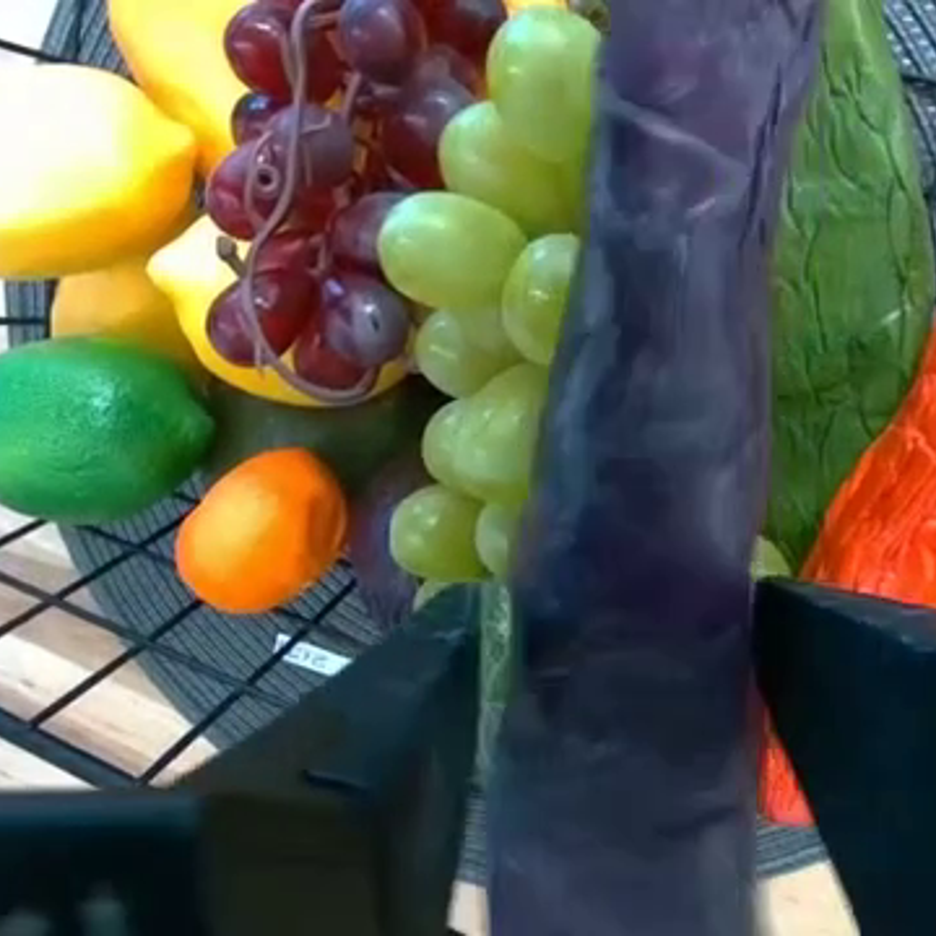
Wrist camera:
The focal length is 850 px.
* **the purple eggplant seen at (x=672, y=391) horizontal offset from tool tip:** 0.4 cm to the right
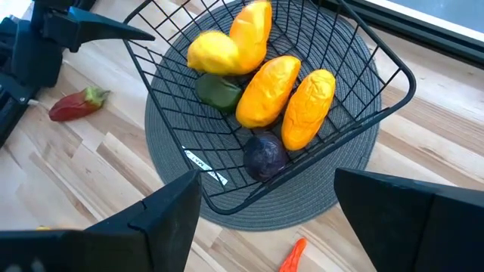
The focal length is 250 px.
* **the yellow lemon seen at (x=214, y=51) horizontal offset from tool tip:** 5.1 cm to the left
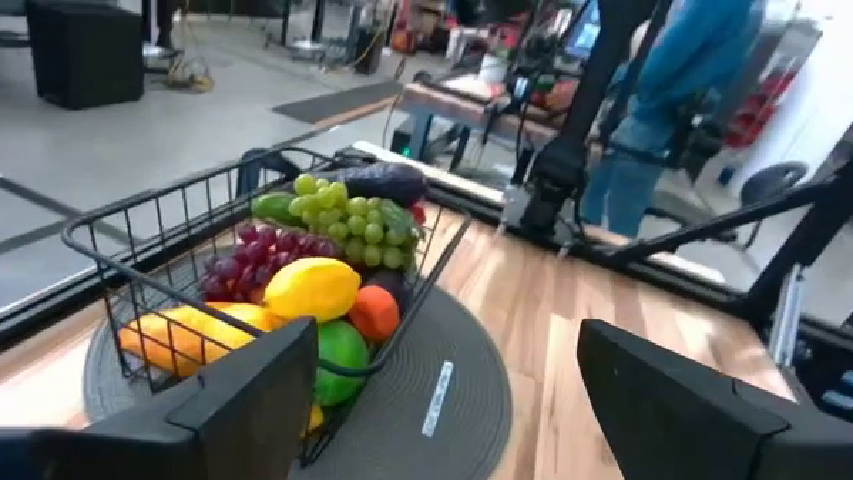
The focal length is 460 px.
* **the eggplant seen at (x=378, y=181) horizontal offset from tool tip:** 4.7 cm to the left
